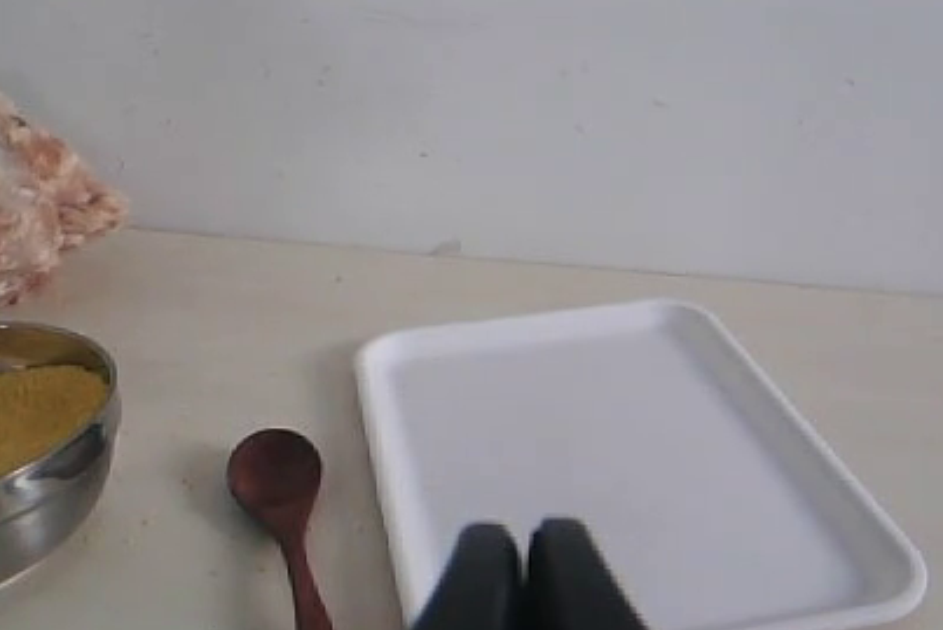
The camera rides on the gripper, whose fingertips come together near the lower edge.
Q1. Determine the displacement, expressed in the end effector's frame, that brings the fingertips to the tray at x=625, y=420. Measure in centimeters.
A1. Right by 5.1 cm, then down by 18.0 cm, then forward by 40.1 cm.

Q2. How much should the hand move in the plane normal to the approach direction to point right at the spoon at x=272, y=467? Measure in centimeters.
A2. Left by 10.8 cm, then down by 17.4 cm.

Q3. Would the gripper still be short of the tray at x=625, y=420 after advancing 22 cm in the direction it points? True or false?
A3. True.

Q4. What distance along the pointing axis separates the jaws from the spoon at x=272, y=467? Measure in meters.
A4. 0.346 m.

